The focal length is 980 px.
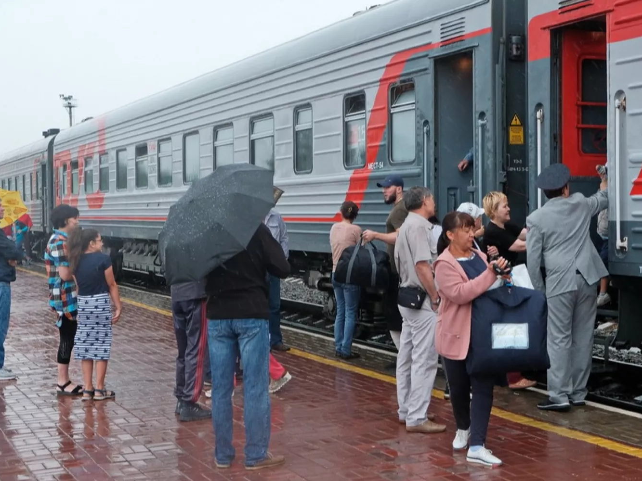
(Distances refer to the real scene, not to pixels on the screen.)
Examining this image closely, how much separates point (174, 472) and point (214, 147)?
31.1 feet

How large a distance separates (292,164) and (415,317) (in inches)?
235

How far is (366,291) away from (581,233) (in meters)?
4.54

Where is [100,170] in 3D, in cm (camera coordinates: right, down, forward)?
(-489, -154, 2197)

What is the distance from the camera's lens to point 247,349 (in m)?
6.05

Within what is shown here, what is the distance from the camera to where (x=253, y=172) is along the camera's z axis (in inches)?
241

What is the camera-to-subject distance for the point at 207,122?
15.3 meters

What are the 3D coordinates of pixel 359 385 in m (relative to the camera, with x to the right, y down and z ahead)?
(0.34, 1.29, 8.74)

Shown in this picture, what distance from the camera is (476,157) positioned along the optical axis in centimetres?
903

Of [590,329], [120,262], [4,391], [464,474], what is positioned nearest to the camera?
[464,474]

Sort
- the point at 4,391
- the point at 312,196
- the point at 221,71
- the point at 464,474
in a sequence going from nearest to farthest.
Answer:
the point at 464,474 → the point at 4,391 → the point at 312,196 → the point at 221,71

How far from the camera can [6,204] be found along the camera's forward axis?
1532cm

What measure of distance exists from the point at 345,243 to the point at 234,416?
2.65m

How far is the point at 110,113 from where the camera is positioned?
21.5 meters

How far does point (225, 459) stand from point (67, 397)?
9.57ft

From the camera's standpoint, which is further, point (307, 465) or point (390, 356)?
point (390, 356)

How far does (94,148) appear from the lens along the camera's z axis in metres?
22.3

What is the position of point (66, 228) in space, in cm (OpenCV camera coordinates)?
(-222, -10, 867)

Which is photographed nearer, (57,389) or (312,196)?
(57,389)

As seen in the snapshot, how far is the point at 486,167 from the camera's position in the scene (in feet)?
29.2

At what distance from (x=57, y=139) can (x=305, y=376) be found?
1886cm

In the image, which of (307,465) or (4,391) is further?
(4,391)

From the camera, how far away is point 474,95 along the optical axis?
357 inches
